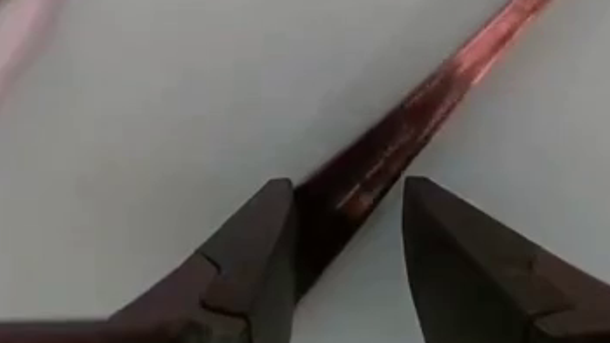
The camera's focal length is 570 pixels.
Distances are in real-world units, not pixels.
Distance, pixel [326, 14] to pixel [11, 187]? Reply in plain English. I get 7.3 centimeters.
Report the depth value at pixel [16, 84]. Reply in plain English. Estimated at 11.1 centimeters.
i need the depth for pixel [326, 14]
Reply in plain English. 11.0 centimeters or so.
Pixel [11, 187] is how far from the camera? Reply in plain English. Close to 11.3 centimeters.
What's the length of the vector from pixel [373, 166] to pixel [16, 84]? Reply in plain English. 7.4 centimeters or so.
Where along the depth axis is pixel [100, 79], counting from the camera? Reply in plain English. Looks like 11.1 centimeters.
